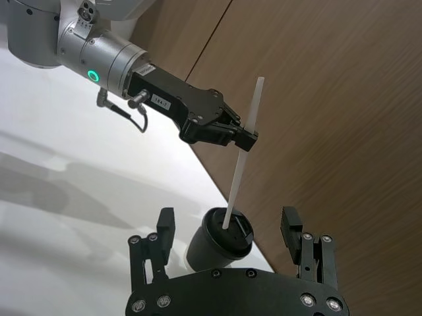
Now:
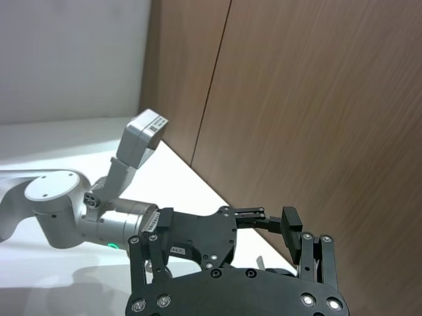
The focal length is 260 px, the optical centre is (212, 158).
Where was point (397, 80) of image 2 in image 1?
[390, 66]
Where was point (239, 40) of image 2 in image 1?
out of view
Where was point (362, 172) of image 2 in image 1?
[332, 146]
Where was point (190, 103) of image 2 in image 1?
[187, 47]
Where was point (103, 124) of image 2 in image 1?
hidden
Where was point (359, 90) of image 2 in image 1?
[353, 68]
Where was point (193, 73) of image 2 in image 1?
[198, 17]
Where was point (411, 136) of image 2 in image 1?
[384, 120]
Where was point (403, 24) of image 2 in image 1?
[412, 14]
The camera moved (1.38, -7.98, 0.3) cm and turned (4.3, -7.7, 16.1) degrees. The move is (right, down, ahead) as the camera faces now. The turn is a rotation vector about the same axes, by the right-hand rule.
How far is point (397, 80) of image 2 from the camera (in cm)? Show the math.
Match in image 1: (390, 66)
Lens distortion: small
With the camera's turn undone = (390, 66) rotated by (-4.3, 7.7, -16.1) degrees = (406, 26)
Parallax in y = 26 − 80 = -54 px
Pixels from centre = 26 − 158 = -132 px
Depth = (focal length × move down − pixels from centre × move ahead) ÷ parallax = (260 × (-7.98) − (-132) × 0.3) ÷ (-54) = (-2074.8 − (-39.6)) ÷ (-54) = -2035.2 ÷ (-54) = 37.7 cm
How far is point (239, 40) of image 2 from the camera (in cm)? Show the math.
Match in image 1: out of view, so can't triangulate
Depth ≈ 57.5 cm
